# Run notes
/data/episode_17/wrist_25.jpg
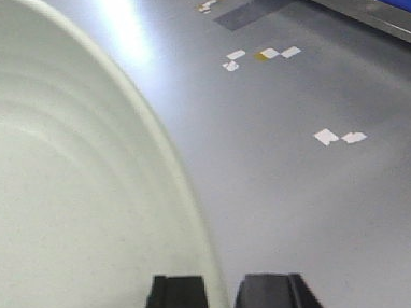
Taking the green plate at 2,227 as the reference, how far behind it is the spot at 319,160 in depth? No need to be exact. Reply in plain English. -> Subtracting the depth of the green plate at 2,227 from that of the spot at 319,160 gives 4 feet.
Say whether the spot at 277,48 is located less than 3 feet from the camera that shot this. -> nope
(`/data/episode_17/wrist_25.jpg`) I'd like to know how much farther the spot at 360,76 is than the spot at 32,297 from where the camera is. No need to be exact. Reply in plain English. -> The extra depth of the spot at 360,76 over the spot at 32,297 is 5 feet.
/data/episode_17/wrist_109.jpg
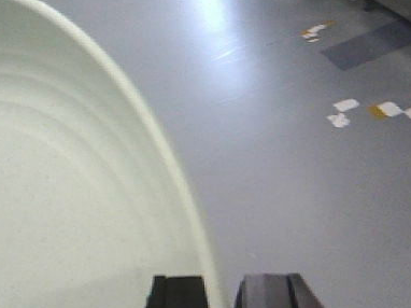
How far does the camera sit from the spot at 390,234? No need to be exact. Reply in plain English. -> Judging by eye, the spot at 390,234 is 4 feet from the camera.
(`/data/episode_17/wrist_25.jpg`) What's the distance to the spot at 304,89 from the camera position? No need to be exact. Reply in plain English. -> Measured from the camera, the spot at 304,89 is 6 feet away.
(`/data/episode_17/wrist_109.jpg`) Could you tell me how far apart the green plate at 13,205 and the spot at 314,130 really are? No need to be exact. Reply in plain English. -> The green plate at 13,205 and the spot at 314,130 sit about 5 feet from each other.
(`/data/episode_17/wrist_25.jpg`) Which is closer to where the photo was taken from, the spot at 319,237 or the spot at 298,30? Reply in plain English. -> Comparing the spot at 319,237 with the spot at 298,30, the nearer to the camera is the spot at 319,237.
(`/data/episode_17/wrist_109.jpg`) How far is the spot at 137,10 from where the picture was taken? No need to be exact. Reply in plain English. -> The scene depth at the spot at 137,10 is 9 feet.
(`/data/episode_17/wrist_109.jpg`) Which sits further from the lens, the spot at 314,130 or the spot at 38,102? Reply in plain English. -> Depth comparison of the spot at 38,102 and the spot at 314,130: the farther is the spot at 314,130.
